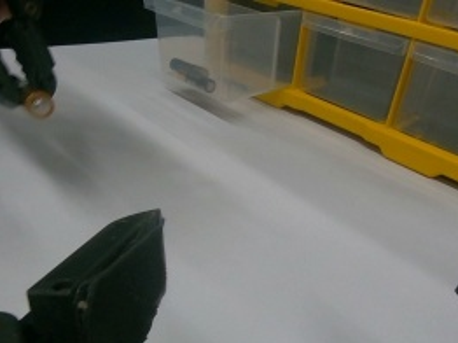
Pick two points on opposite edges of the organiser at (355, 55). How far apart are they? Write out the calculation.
True size ≈ 7.7 cm
Edges: (336, 103), (357, 26)
Apparent size = √((357 - 336)² + (103 - 26)²) = 80 px
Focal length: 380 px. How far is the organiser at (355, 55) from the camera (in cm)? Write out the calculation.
Depth = focal length × true size / apparent size = 380 × 7.7 / 80 = 36.6 cm
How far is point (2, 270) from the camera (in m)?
0.20
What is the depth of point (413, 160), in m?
0.35
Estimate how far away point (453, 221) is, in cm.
29.3
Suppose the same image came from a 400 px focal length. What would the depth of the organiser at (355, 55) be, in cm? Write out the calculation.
Depth = focal length × true size / apparent size = 400 × 7.7 / 80 = 38.5 cm
